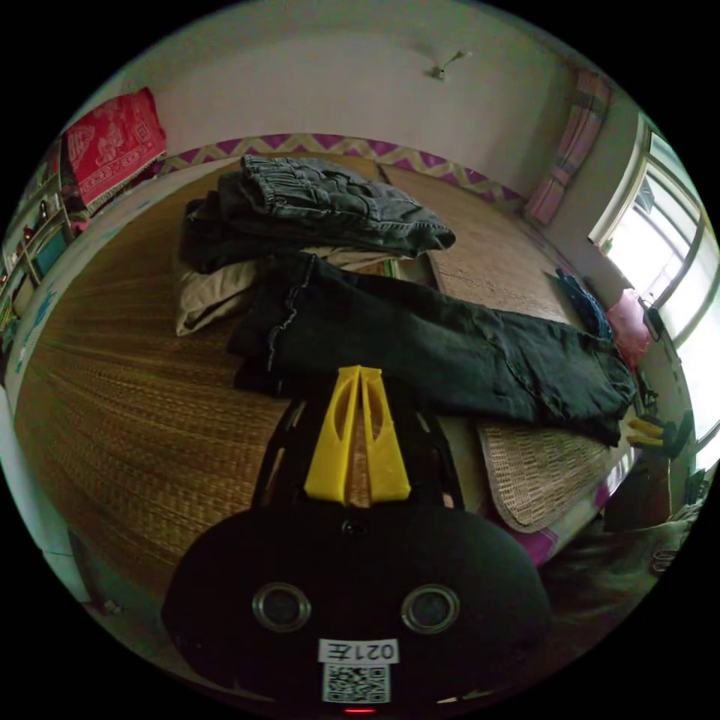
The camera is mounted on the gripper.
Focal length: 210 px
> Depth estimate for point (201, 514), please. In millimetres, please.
About 143 mm
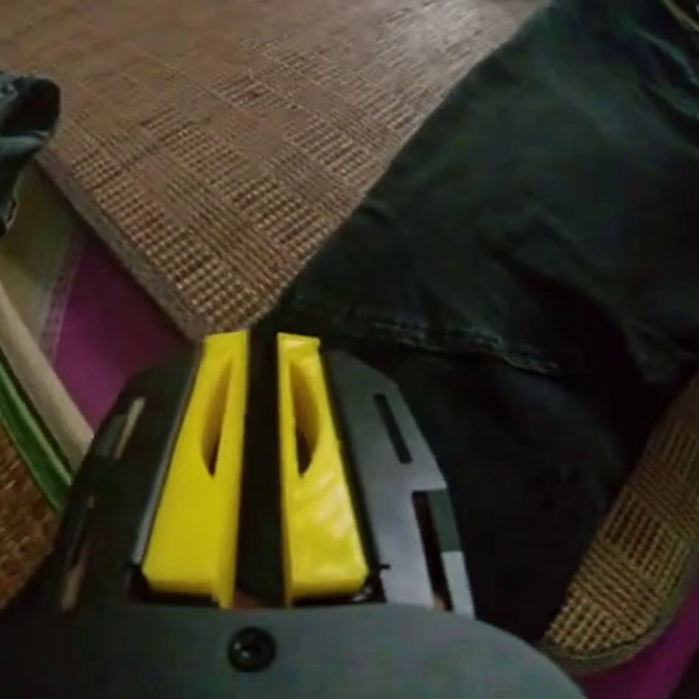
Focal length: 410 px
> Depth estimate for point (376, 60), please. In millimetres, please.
About 356 mm
